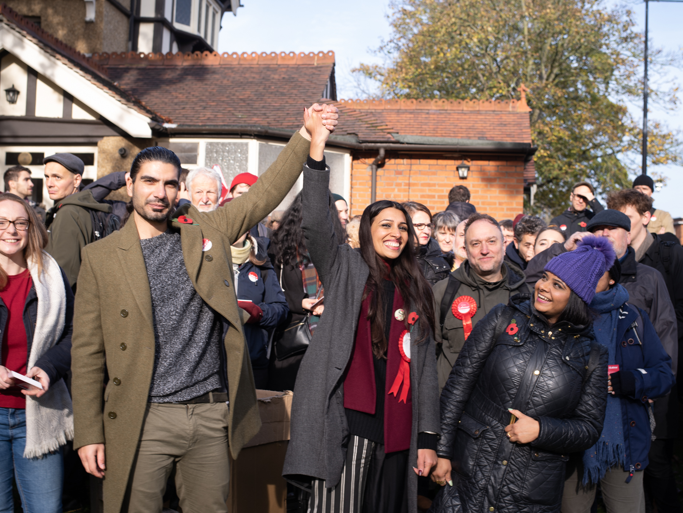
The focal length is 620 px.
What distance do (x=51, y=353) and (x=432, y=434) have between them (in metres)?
2.04

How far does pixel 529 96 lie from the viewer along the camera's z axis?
26.7 meters

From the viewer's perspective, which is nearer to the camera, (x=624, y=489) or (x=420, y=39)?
(x=624, y=489)

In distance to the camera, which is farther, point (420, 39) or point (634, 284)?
point (420, 39)

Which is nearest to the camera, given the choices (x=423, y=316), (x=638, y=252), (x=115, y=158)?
(x=423, y=316)

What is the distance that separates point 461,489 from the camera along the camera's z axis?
3.19 metres

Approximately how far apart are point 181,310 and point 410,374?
4.03ft

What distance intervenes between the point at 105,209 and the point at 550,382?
124 inches

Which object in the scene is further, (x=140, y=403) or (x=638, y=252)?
(x=638, y=252)

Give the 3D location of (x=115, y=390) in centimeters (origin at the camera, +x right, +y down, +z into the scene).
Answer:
(-101, 60, 279)

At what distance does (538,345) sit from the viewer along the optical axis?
3.19m

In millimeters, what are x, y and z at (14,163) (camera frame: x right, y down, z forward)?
(-6437, -1826, 12190)

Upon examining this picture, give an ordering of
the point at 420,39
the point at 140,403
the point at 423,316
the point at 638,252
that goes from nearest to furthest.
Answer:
1. the point at 140,403
2. the point at 423,316
3. the point at 638,252
4. the point at 420,39

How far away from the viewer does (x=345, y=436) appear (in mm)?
3028

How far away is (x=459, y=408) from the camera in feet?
10.8

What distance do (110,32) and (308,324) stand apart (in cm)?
1599

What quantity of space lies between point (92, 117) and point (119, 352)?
10182 millimetres

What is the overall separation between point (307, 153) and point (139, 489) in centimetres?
173

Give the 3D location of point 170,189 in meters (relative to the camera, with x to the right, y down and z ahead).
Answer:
(-0.82, -0.32, 2.96)

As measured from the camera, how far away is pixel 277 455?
4308mm

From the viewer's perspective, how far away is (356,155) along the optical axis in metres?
13.1

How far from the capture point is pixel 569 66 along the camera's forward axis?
90.4ft

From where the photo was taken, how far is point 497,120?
14.3 m
